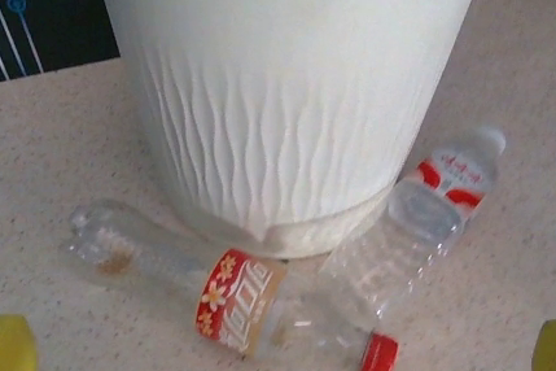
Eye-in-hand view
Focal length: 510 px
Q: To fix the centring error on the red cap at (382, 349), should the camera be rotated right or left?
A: Right.
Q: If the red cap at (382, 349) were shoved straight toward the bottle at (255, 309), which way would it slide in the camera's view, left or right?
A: Left.
